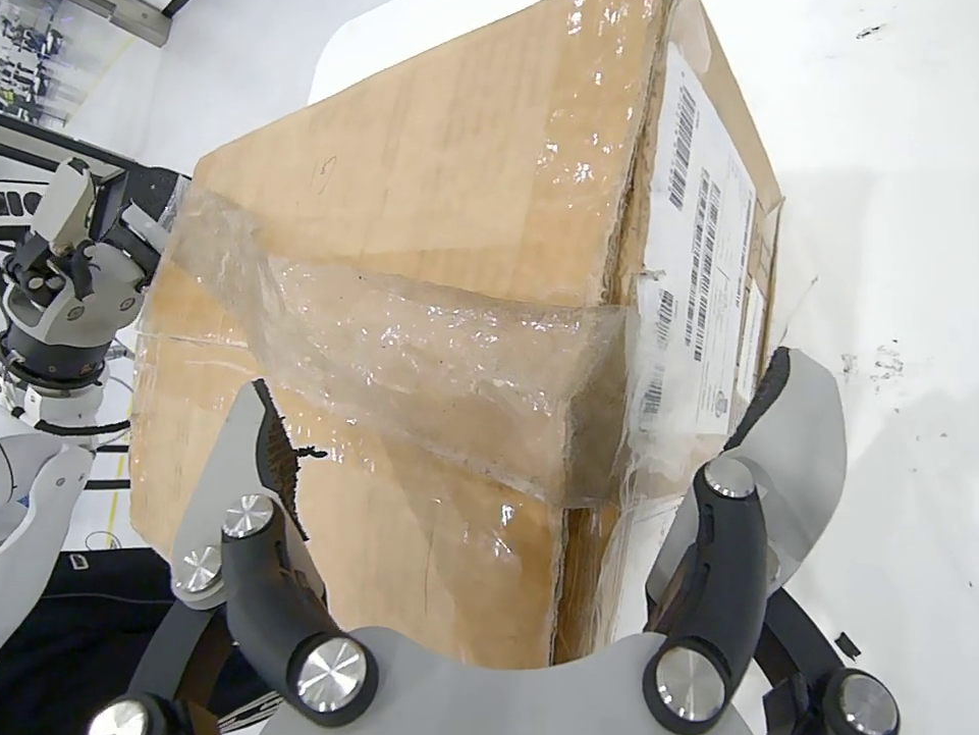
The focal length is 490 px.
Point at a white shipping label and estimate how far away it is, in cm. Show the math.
Position in the image: (703, 191)
Edge pixels: (677, 431), (711, 104)
Apparent size = √((711 - 677)² + (431 - 104)²) = 329 px
Actual size ≈ 10.0 cm
Depth = focal length · actual size / apparent size = 490 · 10.0 / 329 = 14.9 cm
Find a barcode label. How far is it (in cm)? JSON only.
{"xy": [685, 126], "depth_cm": 13.0}
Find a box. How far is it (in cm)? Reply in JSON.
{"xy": [495, 272], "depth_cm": 13.8}
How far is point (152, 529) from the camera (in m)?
0.252
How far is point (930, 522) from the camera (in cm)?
18.9
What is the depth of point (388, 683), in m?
0.060
